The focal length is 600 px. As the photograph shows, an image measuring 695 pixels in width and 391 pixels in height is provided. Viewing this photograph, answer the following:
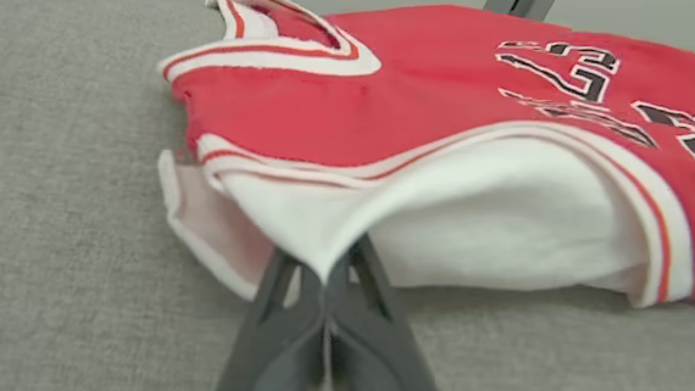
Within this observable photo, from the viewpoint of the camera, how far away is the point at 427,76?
9.81 inches

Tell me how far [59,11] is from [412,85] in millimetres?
139

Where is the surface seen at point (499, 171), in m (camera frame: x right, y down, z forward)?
(0.033, -0.005, 0.126)

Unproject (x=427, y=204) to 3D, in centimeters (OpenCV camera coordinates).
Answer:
(1.7, 0.2, 12.1)

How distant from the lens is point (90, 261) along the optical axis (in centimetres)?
14.3

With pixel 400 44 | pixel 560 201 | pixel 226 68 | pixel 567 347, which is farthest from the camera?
pixel 400 44

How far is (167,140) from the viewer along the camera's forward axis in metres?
0.183

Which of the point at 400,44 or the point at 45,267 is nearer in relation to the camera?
the point at 45,267

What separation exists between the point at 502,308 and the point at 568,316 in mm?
21

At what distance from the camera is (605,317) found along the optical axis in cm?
17.6

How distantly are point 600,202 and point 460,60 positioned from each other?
14.4cm

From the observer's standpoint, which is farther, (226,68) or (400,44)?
(400,44)

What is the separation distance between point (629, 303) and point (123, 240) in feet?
0.488

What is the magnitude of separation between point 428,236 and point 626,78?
21.7 centimetres

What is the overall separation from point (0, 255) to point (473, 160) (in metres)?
0.110

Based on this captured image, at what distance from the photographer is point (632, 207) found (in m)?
0.144

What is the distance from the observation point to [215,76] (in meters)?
0.189

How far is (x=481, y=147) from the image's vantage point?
12.8 cm

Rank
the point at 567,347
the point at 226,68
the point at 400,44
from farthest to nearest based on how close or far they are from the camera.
1. the point at 400,44
2. the point at 226,68
3. the point at 567,347

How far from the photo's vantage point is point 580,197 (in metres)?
0.139

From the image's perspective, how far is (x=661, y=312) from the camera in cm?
18.5

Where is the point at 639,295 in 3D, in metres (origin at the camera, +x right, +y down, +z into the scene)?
(0.084, 0.029, 0.171)

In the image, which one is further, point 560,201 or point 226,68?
point 226,68
